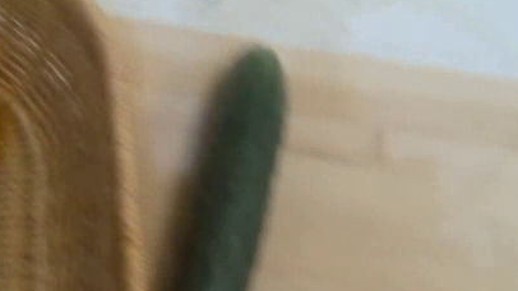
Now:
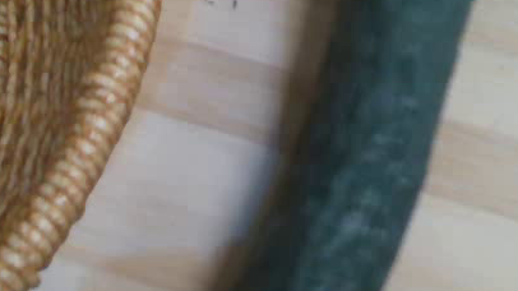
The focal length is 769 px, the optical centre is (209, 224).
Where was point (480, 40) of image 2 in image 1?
out of view
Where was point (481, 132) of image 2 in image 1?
out of view
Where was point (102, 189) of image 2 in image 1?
out of view
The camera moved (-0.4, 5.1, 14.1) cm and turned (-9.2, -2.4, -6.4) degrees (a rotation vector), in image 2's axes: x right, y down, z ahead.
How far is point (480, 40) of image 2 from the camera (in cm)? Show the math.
Match in image 1: out of view, so can't triangulate
Depth by eye ~ 22.9 cm
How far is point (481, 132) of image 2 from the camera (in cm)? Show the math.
Match in image 1: out of view, so can't triangulate
Depth by eye ~ 22.2 cm
